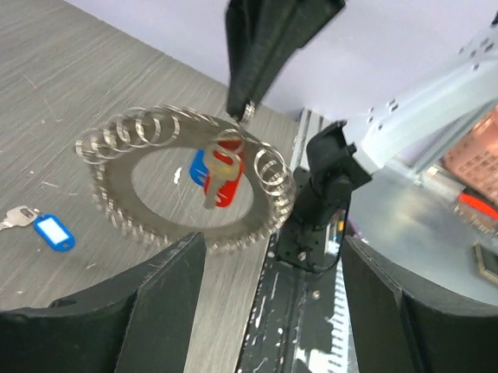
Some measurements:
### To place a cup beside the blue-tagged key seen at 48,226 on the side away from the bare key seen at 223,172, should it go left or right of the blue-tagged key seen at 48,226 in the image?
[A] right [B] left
[B] left

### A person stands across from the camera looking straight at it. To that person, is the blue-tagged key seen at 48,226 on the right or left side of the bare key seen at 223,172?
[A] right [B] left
[A] right

